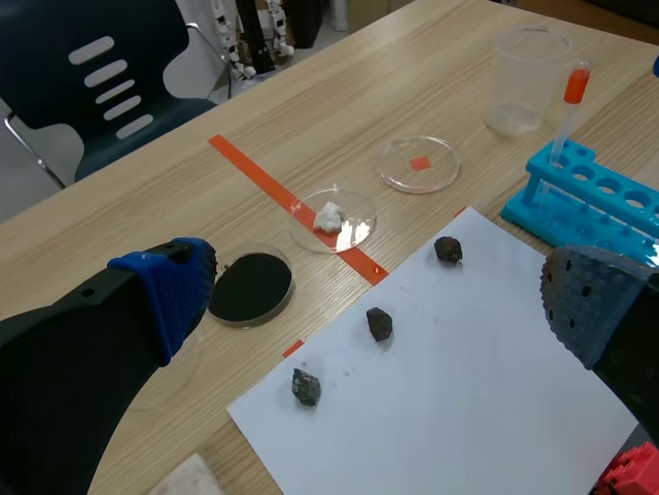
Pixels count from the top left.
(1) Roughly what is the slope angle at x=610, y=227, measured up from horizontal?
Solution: ~15°
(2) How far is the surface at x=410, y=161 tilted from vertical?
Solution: ~89°
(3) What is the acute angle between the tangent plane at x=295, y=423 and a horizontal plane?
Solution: ~1°
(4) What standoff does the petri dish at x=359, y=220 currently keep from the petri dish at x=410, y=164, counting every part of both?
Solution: ~3.2 cm
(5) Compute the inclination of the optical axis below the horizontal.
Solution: ~51°
